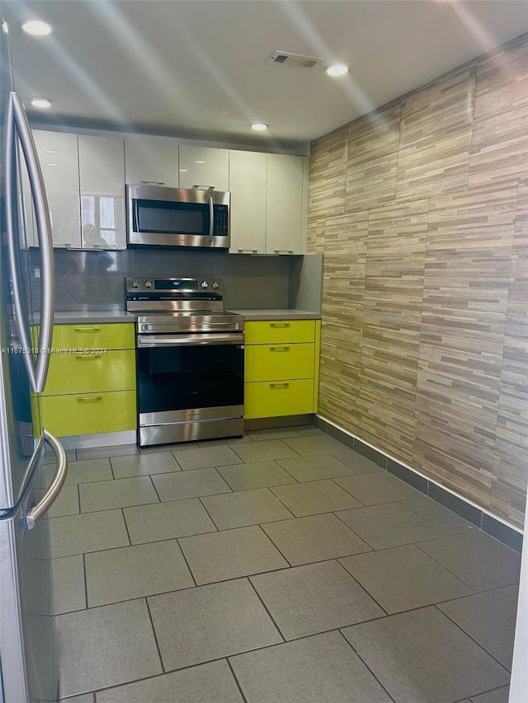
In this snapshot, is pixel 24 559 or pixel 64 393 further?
pixel 64 393

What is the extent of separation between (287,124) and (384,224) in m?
1.13

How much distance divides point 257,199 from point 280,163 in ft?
1.17

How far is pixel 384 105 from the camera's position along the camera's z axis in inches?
125

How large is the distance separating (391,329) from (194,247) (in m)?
1.68

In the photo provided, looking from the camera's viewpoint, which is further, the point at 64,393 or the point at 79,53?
the point at 64,393

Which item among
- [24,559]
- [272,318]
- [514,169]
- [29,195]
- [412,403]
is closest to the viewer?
[24,559]

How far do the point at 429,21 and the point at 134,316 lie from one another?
7.89 ft

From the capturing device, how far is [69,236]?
3584 mm

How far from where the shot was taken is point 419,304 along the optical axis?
2.87 meters

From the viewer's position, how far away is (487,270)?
7.91ft

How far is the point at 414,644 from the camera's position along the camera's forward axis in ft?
5.68

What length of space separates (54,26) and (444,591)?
2931 millimetres

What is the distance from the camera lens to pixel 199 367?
3662 millimetres

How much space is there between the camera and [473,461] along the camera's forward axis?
2.54m

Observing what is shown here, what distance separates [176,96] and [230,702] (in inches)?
122

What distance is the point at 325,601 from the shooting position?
6.40ft

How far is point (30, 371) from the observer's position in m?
1.07

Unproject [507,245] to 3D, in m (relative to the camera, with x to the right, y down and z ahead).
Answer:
(1.12, -0.49, 2.30)

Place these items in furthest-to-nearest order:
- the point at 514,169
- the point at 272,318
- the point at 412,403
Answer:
the point at 272,318 → the point at 412,403 → the point at 514,169

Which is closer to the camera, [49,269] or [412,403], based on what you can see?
[49,269]

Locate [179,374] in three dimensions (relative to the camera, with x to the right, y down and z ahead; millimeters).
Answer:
(-609, 166, 3602)

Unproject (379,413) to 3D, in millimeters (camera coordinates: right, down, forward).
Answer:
(761, 406, 3285)
